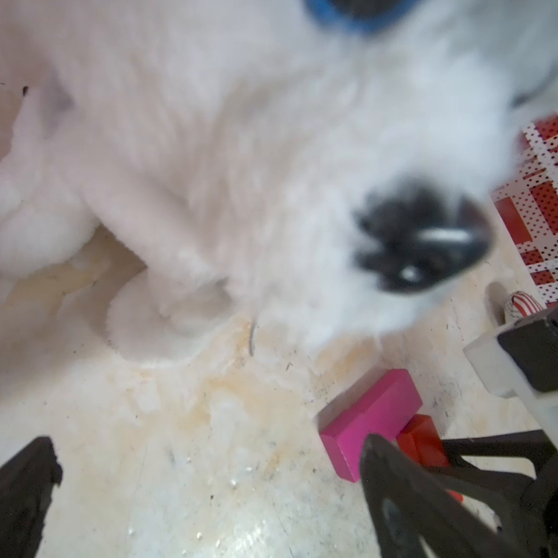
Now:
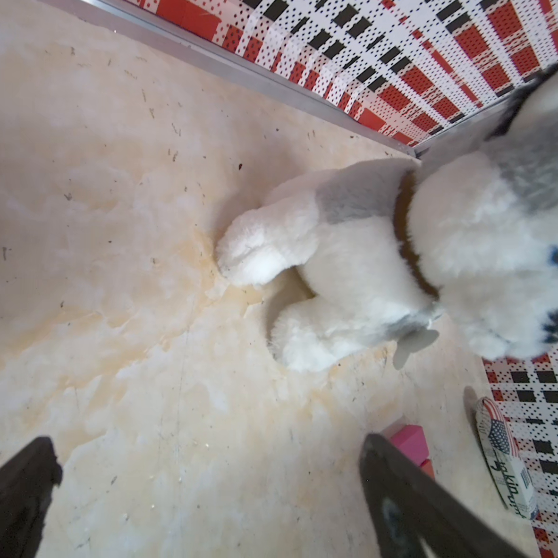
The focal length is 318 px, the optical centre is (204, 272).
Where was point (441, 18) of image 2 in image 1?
out of view
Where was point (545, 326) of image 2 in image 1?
[363, 260]
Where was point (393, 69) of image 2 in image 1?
out of view
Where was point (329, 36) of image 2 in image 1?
out of view
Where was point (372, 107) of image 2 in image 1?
out of view
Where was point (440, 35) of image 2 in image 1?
out of view
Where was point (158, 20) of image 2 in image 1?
out of view
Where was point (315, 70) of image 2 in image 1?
out of view
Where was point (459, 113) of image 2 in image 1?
out of view
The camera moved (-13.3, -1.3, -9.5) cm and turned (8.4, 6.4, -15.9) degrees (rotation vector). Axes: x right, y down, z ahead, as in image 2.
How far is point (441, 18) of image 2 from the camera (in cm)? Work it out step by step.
Same point in image 1: out of view, so can't triangulate
Depth: about 37.8 cm
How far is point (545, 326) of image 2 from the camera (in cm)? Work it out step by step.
Same point in image 1: (363, 260)
Lens distortion: small
Corrected for the turn = (363, 260) rotated by (-8.4, -6.4, 15.9) degrees = (314, 344)
Disparity in x = 314 - 545 = -231 px
Pixels from centre = 314 - 204 = 110 px
Depth = (focal length * move right - pixels from centre * move ahead) / disparity = (318 * (-13.3) - 110 * (-9.5)) / (-231) = (-4229.4 - (-1045)) / (-231) = -3184.4 / (-231) = 13.8 cm
